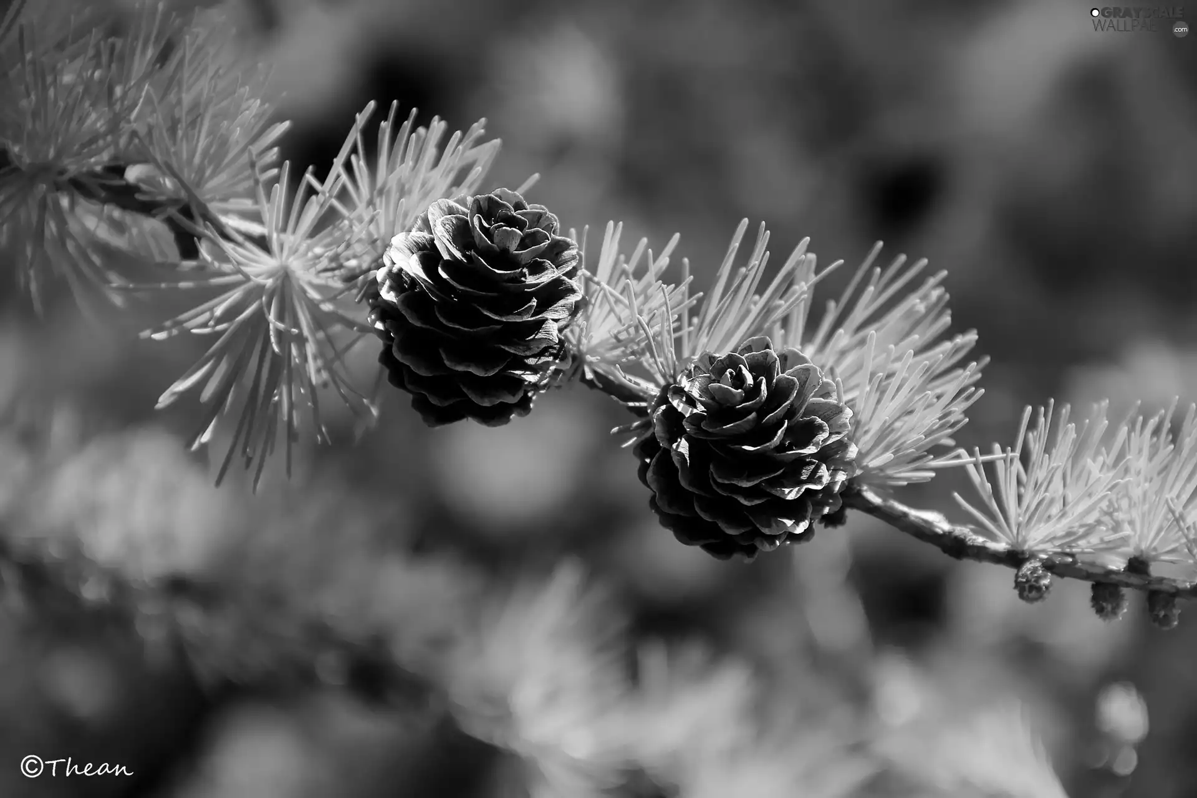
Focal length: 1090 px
camera range to the pine cone located at (475, 307) (meters): 0.137
distance the pine cone located at (475, 307) to the spot at (399, 191) (meters): 0.025
the spot at (399, 191) depth estimate (meters): 0.150
the spot at (512, 351) depth value (meters): 0.136
depth at the spot at (48, 151) (meters): 0.147
the spot at (48, 151) ↔ the spot at (512, 351) distance (meters): 0.070
sensor-to-spot at (22, 172) distance (meters): 0.148
